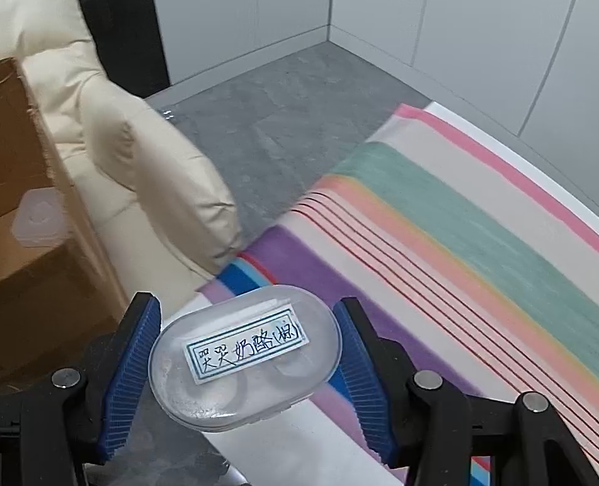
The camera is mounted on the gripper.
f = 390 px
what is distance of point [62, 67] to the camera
44.3 cm
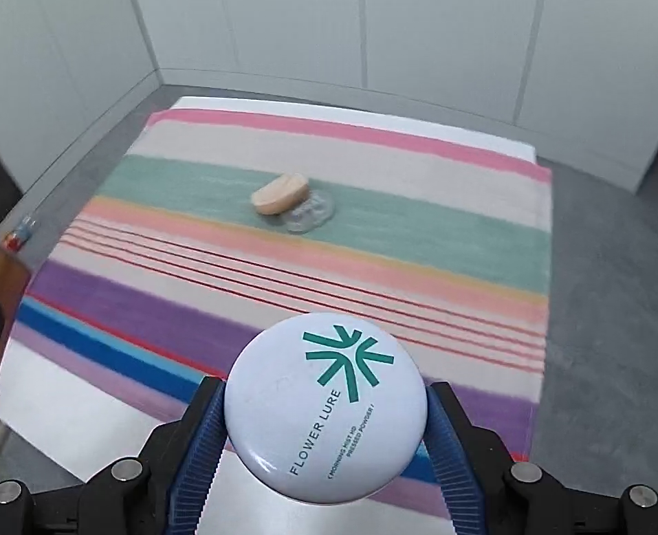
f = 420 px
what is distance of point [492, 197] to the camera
45.2 cm
